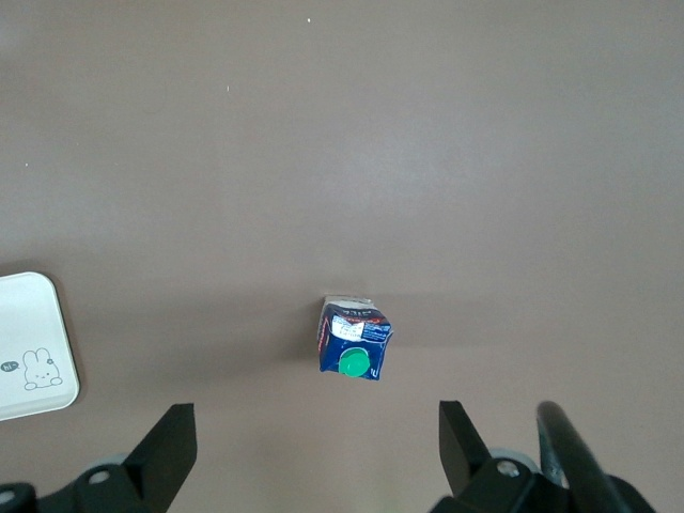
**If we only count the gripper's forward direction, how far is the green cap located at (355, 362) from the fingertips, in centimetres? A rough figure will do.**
27 centimetres.

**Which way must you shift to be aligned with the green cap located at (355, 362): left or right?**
Right.

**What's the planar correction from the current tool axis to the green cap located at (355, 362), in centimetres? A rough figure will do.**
Right by 2 centimetres, down by 9 centimetres.

